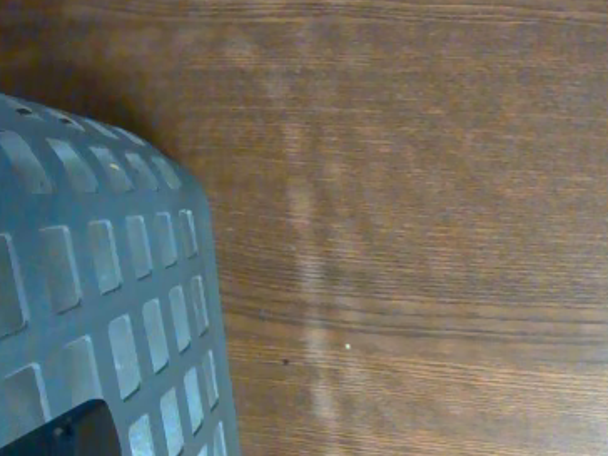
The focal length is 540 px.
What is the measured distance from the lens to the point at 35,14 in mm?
334

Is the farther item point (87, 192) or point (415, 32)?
point (415, 32)

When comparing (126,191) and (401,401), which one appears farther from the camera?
(401,401)

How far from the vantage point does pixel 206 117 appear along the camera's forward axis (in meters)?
0.311

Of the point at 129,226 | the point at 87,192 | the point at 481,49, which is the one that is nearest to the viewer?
the point at 87,192

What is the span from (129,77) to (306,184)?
117 millimetres

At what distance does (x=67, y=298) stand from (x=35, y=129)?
5.5 centimetres

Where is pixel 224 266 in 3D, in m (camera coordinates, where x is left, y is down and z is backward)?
(0.043, 0.022, -0.318)

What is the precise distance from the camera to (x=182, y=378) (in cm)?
24.5

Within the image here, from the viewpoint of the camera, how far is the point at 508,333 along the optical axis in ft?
0.902

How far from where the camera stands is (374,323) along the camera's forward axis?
0.971 feet

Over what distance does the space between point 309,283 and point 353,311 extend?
0.029 m

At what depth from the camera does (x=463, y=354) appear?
283 millimetres

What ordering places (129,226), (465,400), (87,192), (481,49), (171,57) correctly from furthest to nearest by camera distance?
(171,57) > (465,400) > (481,49) > (129,226) > (87,192)

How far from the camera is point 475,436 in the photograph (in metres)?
0.286

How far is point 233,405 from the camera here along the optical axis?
0.319 m

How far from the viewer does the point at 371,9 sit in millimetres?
278

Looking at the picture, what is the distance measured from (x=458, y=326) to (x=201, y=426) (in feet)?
0.450

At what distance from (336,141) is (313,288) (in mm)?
82

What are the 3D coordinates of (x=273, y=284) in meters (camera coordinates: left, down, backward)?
(0.016, 0.032, -0.311)

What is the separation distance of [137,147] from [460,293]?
0.172m

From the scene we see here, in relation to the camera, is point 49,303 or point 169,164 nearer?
point 49,303

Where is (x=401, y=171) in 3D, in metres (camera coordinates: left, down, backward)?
(-0.052, -0.030, -0.283)
